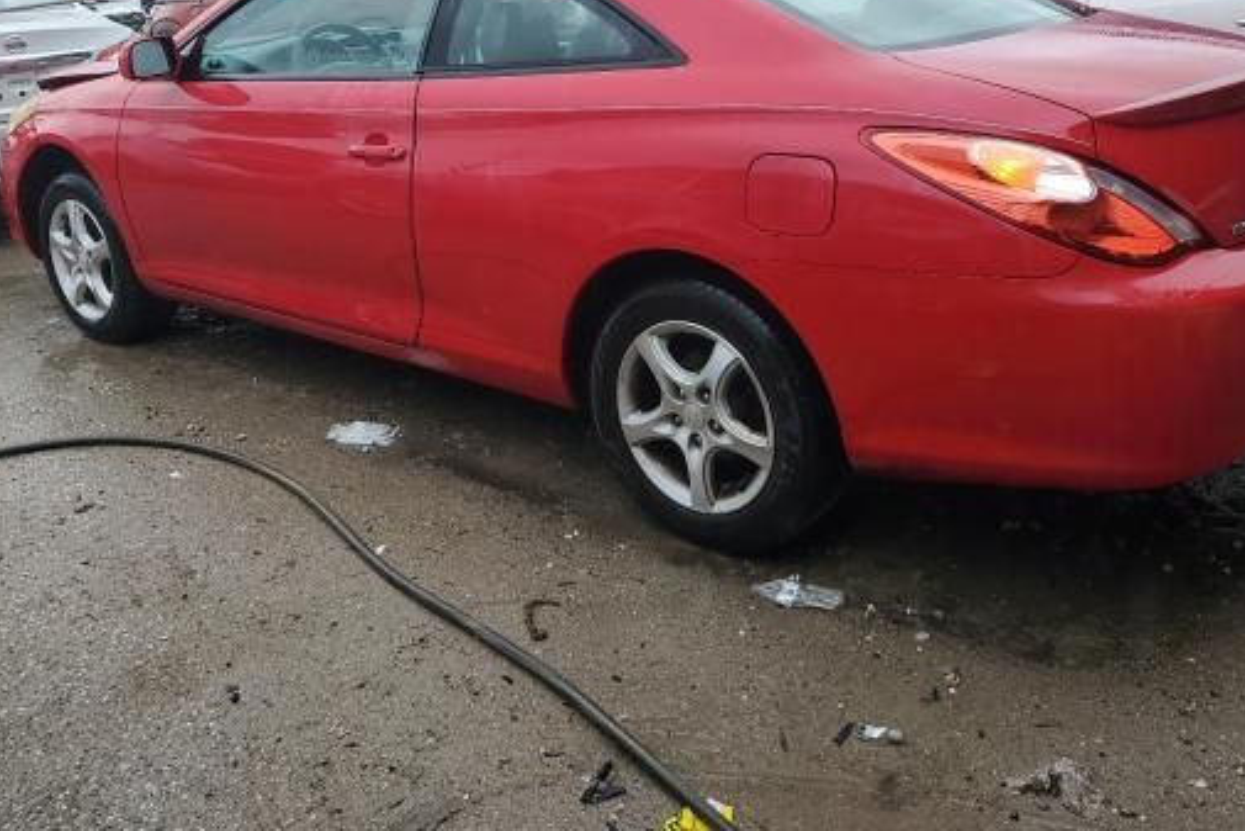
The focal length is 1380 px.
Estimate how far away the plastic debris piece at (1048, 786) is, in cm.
249.2
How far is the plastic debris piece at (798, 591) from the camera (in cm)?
317.4
